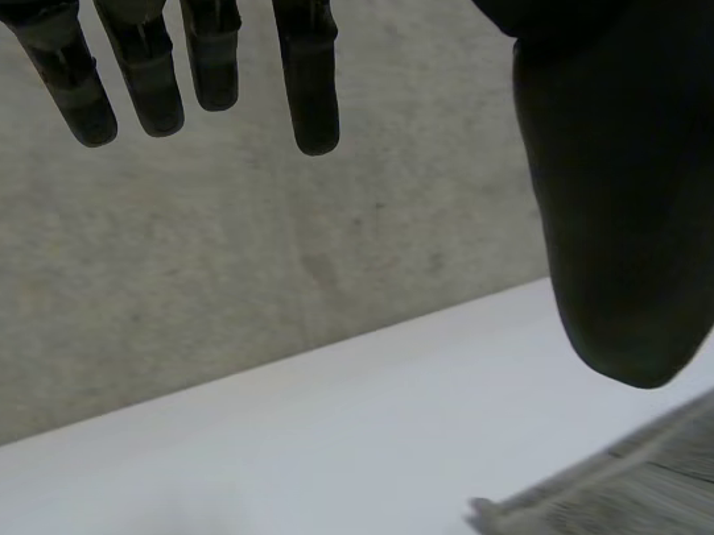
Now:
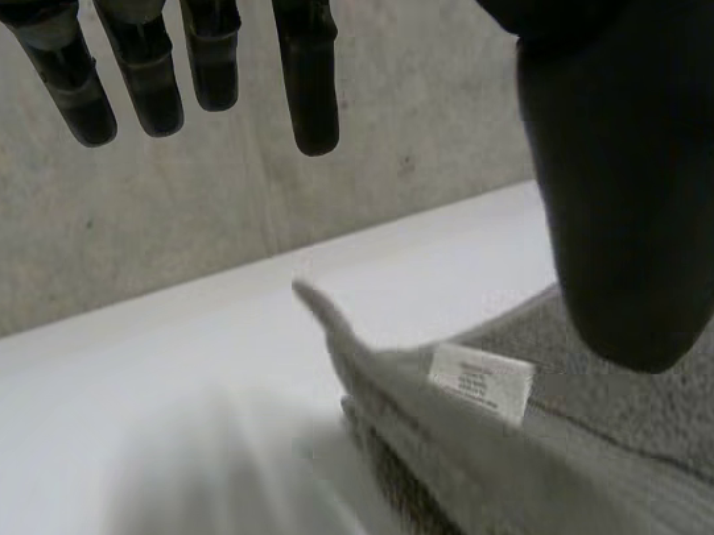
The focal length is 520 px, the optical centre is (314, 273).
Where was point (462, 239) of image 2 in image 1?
[507, 336]
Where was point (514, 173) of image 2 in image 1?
[535, 267]
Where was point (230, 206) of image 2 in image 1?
[271, 300]
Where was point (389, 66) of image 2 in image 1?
[420, 171]
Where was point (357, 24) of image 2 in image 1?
[390, 133]
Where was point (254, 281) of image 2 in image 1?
[301, 377]
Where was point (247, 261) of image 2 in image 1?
[285, 355]
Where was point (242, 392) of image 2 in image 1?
[343, 500]
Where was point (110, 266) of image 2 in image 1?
[151, 360]
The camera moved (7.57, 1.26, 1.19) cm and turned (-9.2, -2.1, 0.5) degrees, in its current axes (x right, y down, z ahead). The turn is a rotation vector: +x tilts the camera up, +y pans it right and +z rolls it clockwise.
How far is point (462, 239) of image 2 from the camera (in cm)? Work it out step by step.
Match in image 1: (507, 336)
Lens distortion: small
With the camera's turn undone = (507, 336) rotated by (9.2, 2.1, -0.5) degrees = (528, 251)
Shift in x = 528 − 462 = 66 px
Pixels from centre = 528 − 314 = 214 px
Depth = (focal length × move right − pixels from centre × move ahead) / shift = (520 × 7.57 − 214 × 1.19) / 66 = (3936.4 − 254.66) / 66 = 3681.74 / 66 = 55.8 cm
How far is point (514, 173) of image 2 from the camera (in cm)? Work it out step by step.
Match in image 1: (535, 267)
Lens distortion: small
With the camera's turn undone = (535, 267) rotated by (9.2, 2.1, -0.5) degrees = (561, 180)
Shift in x = 561 − 514 = 47 px
Pixels from centre = 561 − 314 = 247 px
Depth = (focal length × move right − pixels from centre × move ahead) / shift = (520 × 7.57 − 247 × 1.19) / 47 = (3936.4 − 293.93) / 47 = 3642.47 / 47 = 77.5 cm
